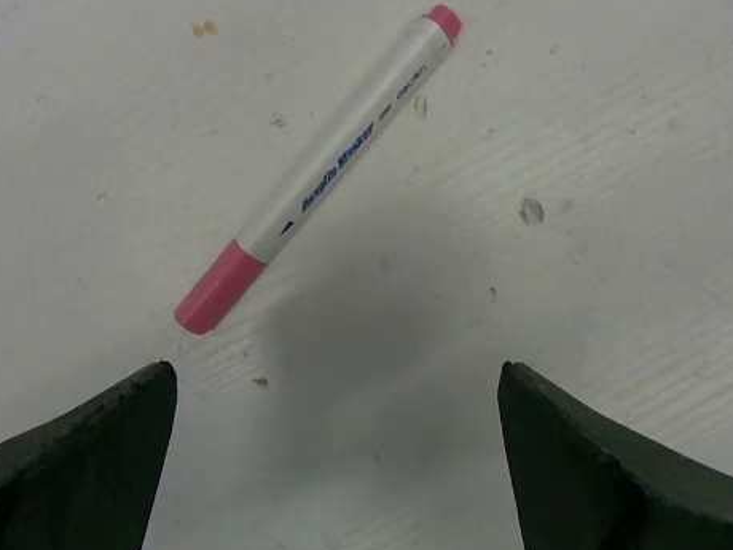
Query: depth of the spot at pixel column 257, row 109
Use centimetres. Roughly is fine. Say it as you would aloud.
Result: Nineteen centimetres.
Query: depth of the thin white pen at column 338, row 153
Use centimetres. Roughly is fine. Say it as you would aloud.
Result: Eighteen centimetres.
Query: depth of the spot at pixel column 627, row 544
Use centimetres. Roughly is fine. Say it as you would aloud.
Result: Eight centimetres.
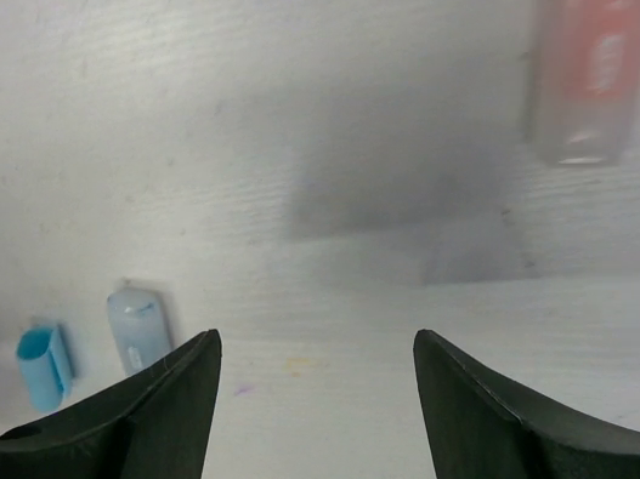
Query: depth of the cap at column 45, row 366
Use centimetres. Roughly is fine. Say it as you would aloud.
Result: Twenty-two centimetres.
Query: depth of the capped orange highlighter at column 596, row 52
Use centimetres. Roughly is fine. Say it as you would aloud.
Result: Twelve centimetres.
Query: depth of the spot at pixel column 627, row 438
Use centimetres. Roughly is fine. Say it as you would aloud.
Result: Seven centimetres.
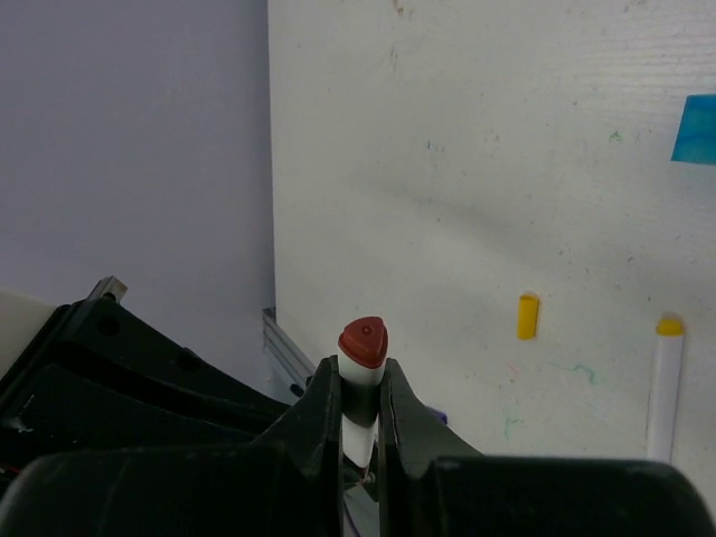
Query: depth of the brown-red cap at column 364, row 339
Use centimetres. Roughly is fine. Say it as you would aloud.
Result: Twelve centimetres.
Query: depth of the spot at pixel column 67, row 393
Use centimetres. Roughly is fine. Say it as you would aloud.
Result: Fifteen centimetres.
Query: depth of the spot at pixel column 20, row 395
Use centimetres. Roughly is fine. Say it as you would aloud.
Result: Fourteen centimetres.
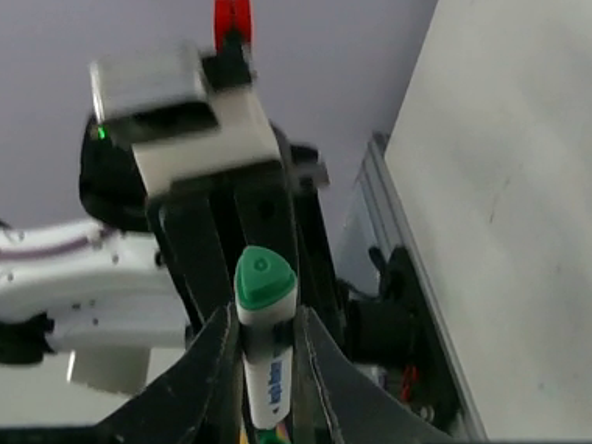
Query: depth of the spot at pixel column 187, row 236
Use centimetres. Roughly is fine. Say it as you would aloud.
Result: Twenty-four centimetres.
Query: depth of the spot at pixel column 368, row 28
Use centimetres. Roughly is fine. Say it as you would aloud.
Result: Seventy centimetres.
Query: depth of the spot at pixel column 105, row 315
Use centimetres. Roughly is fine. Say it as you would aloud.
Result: Fifty-two centimetres.
